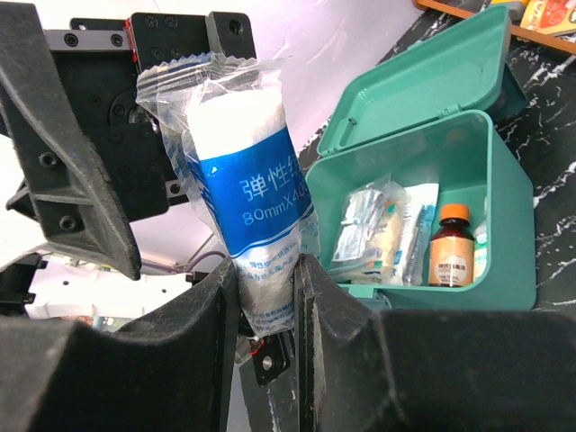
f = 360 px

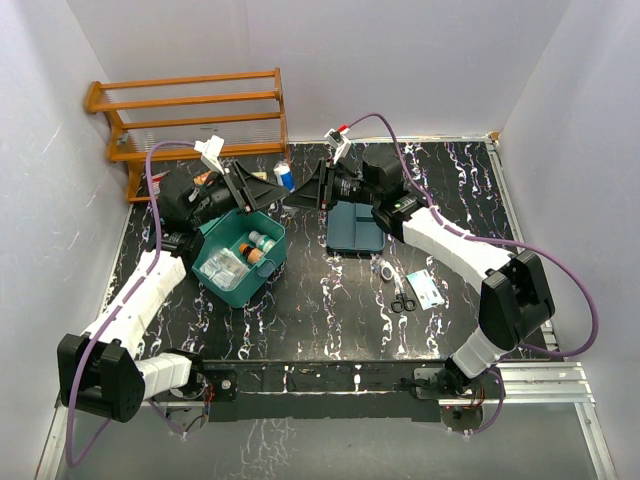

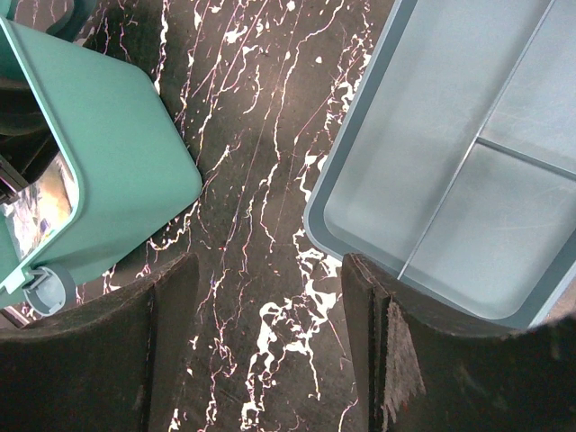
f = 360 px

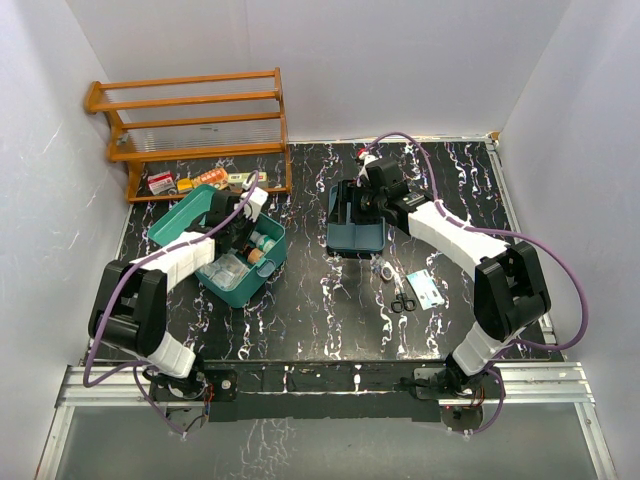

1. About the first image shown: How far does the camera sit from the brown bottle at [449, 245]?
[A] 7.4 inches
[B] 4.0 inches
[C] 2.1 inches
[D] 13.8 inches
D
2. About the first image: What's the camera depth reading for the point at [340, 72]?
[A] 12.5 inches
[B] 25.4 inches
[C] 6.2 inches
B
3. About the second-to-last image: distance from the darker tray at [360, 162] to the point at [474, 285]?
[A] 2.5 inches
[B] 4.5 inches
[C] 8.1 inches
B
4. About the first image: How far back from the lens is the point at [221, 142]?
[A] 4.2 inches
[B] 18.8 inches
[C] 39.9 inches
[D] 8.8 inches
A
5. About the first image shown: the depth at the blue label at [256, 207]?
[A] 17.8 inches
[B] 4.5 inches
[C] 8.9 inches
B
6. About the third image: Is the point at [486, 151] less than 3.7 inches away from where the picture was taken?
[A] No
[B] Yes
A
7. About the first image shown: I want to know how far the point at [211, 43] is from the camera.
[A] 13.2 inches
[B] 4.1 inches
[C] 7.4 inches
C
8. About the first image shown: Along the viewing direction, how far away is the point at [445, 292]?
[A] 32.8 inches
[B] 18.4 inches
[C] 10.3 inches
C
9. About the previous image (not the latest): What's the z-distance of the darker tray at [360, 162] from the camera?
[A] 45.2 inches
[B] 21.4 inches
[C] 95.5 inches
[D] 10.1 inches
D
